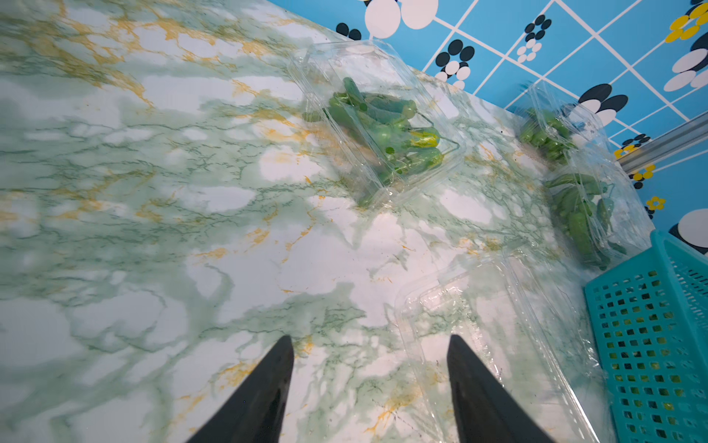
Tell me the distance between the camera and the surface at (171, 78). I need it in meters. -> About 0.246m
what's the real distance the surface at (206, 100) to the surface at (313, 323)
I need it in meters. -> About 0.230m
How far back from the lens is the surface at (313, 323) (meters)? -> About 0.203m
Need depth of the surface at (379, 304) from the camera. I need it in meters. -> About 0.232m
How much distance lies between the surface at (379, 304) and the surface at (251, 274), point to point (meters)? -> About 0.116m
